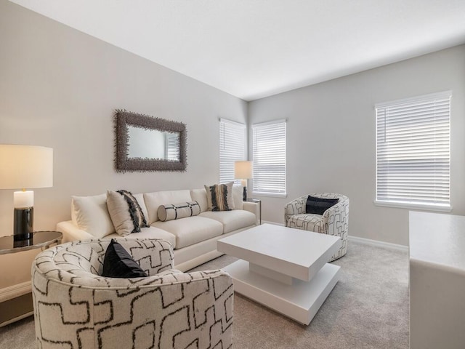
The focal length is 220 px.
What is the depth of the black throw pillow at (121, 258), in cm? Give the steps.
Edge pixels: (101, 274), (147, 274)
Actual span ≈ 21.9 cm
Span in pixels = 147 − 101 = 46 px
Depth = focal length × actual span / span in pixels = 220 × 21.9 / 46 = 104.7 cm
